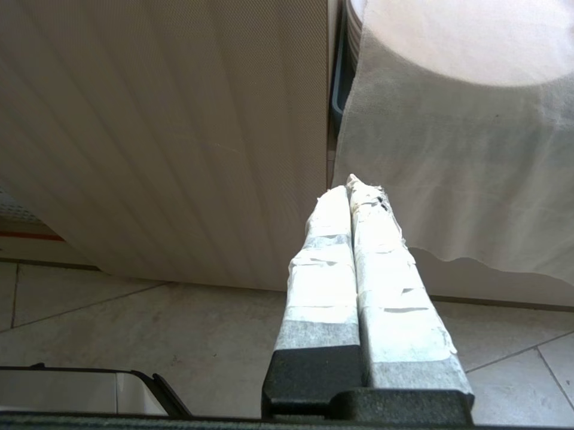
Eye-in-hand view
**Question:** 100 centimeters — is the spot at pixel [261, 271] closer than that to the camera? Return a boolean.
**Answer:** true

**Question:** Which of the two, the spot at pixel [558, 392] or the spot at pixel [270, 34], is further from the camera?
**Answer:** For the spot at pixel [558, 392] versus the spot at pixel [270, 34], the deeper object is the spot at pixel [558, 392].

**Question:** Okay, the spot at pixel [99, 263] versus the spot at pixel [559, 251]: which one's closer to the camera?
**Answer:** Of the spot at pixel [99, 263] and the spot at pixel [559, 251], the shallower in depth is the spot at pixel [559, 251].

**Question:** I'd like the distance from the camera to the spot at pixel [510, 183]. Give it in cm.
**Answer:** Seen from the camera, the spot at pixel [510, 183] lies at a depth of 35.7 centimeters.

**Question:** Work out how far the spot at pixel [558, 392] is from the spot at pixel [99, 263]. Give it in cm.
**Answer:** The 3D distance between the spot at pixel [558, 392] and the spot at pixel [99, 263] comes to 80.4 centimeters.

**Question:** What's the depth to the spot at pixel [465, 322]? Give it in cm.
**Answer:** The camera depth at the spot at pixel [465, 322] is 66.2 centimeters.

